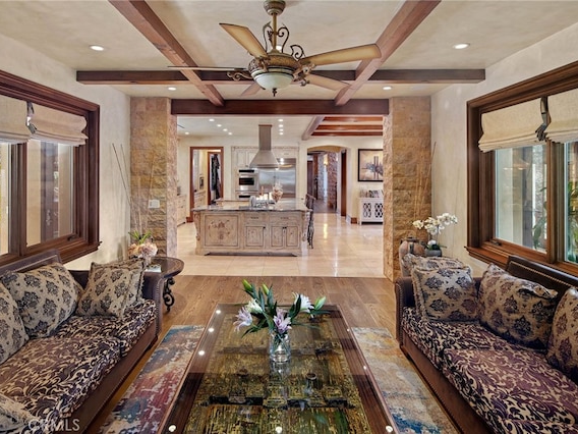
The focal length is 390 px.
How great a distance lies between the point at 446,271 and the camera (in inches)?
117

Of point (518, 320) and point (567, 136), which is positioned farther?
point (567, 136)

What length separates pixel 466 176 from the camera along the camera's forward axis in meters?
4.46

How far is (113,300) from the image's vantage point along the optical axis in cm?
280

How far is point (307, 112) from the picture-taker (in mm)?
5432

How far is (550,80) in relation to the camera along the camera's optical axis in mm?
3113

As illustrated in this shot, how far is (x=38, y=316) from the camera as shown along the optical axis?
96.1 inches

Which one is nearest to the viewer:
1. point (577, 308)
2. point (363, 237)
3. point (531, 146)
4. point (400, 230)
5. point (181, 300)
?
point (577, 308)

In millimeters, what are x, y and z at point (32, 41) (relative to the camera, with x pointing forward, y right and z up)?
(3081, -2089, 1426)

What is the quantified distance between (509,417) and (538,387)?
31 centimetres

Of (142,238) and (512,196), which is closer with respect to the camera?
(512,196)

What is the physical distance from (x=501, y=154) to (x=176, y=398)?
12.9 feet

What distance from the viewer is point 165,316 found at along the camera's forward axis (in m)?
4.02

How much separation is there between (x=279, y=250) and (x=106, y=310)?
464 centimetres

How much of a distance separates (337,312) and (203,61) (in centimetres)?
264

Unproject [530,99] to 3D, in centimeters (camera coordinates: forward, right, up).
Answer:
(341, 207, 101)

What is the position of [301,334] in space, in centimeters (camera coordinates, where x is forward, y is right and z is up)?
(258, 8, -78)

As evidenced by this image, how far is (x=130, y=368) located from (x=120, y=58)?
2.75m

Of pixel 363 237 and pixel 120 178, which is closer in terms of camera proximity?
pixel 120 178

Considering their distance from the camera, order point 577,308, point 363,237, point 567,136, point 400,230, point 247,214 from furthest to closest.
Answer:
point 363,237 → point 247,214 → point 400,230 → point 567,136 → point 577,308

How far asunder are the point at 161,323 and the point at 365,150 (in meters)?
9.46

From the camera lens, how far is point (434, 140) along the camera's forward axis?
5.27 meters

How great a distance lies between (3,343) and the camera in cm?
210
